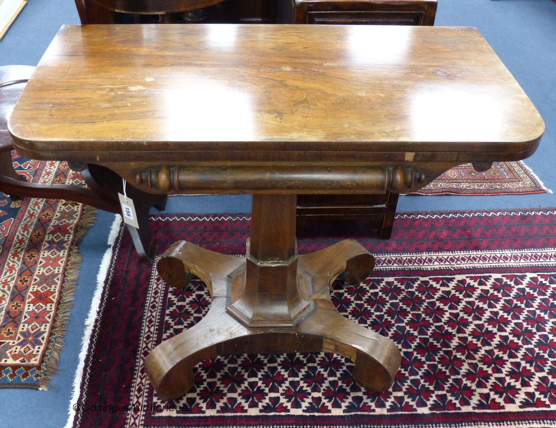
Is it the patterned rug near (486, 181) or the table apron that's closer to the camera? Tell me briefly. It looks like the table apron is nearer.
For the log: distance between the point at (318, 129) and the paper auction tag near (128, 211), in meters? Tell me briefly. Approximately 0.46 m.
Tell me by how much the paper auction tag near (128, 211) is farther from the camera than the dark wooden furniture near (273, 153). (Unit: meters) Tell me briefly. Estimated 0.28 m.
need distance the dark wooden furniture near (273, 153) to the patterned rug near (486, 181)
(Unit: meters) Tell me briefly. approx 1.08 m
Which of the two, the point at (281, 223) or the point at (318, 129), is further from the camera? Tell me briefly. The farther one is the point at (281, 223).
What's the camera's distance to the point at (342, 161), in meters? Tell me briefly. 1.17 m, roughly.
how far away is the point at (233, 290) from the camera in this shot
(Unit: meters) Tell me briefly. 1.57 m, roughly.
